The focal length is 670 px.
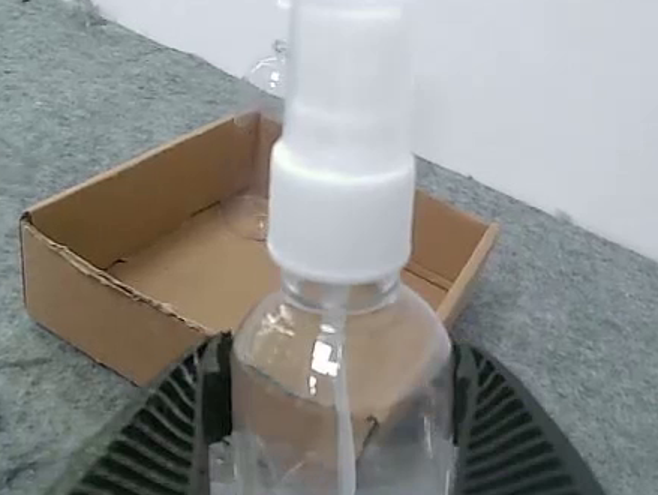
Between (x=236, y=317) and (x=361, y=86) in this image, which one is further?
(x=236, y=317)

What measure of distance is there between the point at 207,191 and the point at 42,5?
313 millimetres

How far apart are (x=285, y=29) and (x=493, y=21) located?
0.16m

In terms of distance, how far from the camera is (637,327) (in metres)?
0.39

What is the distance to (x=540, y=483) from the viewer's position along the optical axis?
8.9 centimetres

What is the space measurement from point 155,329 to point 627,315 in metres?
0.28

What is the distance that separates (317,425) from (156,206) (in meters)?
0.26

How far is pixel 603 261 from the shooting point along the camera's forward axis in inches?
17.48

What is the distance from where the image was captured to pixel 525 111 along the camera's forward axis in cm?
45.5

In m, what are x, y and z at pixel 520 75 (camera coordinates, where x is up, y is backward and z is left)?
(0.116, -0.446, -0.129)

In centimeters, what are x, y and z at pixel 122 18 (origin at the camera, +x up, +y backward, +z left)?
(19.2, -57.3, 17.3)

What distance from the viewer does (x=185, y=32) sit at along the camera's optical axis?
0.55 meters

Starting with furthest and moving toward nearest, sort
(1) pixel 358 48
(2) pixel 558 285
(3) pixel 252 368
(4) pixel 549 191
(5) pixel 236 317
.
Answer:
(4) pixel 549 191
(2) pixel 558 285
(5) pixel 236 317
(3) pixel 252 368
(1) pixel 358 48

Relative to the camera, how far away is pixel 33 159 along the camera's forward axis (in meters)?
0.39

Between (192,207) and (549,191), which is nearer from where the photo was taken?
(192,207)

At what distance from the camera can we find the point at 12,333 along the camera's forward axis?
0.29 metres

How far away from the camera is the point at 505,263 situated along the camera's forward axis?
41.3 centimetres

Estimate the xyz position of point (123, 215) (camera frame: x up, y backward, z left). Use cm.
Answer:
(1.5, -31.9, 9.5)

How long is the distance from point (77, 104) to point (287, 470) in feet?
1.32

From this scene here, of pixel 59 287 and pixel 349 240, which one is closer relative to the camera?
pixel 349 240

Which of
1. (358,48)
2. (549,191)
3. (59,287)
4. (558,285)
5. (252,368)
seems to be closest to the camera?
(358,48)

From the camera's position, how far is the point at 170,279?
335 millimetres
